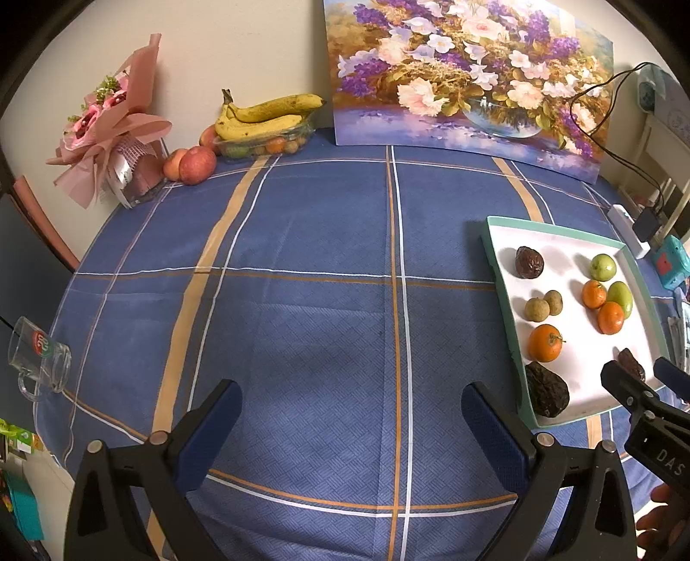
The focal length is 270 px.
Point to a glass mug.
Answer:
(36,357)

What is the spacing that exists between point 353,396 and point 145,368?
23.3 centimetres

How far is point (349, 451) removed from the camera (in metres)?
0.185

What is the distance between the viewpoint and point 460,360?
21.6cm

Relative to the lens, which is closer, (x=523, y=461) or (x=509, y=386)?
(x=523, y=461)

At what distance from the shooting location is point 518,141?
354mm

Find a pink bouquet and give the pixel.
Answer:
[112,130]

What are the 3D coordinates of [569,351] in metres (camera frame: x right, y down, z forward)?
(0.231, 0.051, 0.203)

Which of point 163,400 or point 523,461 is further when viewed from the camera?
point 163,400

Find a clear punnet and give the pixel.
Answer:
(249, 149)

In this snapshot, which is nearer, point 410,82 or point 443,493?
point 443,493

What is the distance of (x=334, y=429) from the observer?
19.5cm

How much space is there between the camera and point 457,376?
0.209 m

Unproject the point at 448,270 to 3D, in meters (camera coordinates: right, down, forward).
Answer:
(0.106, -0.035, 0.266)

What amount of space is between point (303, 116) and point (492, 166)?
0.351 meters

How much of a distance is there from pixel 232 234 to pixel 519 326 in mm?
353

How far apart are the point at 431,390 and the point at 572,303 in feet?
0.686

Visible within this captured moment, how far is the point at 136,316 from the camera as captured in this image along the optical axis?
26.2 centimetres

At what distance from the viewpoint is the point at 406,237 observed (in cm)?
29.1

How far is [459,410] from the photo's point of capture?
0.194m
